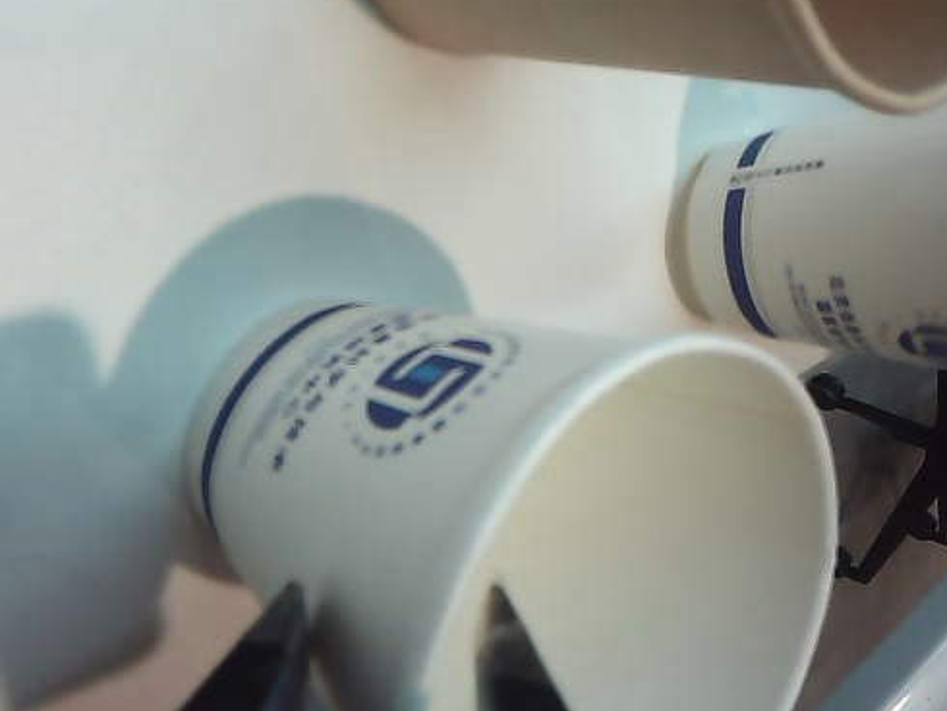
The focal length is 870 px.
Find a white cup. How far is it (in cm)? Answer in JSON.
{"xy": [406, 462], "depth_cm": 10.3}
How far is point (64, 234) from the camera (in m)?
0.137
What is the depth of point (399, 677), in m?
0.086
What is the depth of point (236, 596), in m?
0.165
